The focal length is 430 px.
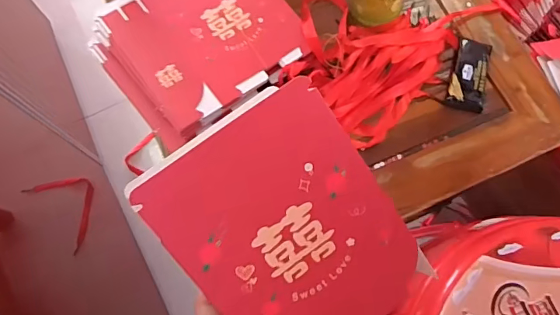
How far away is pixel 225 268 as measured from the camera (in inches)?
10.92

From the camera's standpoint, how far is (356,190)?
0.913 ft

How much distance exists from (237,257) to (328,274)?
0.062m

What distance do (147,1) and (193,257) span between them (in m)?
0.321

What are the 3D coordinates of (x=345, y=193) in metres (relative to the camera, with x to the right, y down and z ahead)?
(0.042, 0.023, 0.278)

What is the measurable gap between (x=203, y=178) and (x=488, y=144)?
332mm

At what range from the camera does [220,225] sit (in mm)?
274

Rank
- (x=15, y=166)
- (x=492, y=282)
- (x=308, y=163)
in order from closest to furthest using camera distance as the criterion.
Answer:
(x=308, y=163) < (x=492, y=282) < (x=15, y=166)

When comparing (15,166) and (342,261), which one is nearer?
(342,261)

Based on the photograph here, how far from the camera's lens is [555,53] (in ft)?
1.792

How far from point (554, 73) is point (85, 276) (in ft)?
2.978

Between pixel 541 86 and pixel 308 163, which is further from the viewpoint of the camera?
pixel 541 86

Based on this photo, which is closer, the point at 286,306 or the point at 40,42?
the point at 286,306

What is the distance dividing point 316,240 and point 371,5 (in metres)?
0.290

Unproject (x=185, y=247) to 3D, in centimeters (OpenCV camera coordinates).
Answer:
(-5.7, 5.4, 27.1)

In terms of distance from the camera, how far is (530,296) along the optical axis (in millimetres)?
351

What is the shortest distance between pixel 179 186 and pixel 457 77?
345mm

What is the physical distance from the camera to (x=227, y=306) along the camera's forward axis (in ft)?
0.924

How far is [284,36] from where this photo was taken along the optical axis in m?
0.468

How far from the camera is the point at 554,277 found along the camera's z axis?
1.159ft

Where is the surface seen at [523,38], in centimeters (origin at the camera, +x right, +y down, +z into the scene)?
(34.7, -16.9, 58.9)

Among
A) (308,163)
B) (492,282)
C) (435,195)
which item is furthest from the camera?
(435,195)

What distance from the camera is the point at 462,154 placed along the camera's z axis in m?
0.457
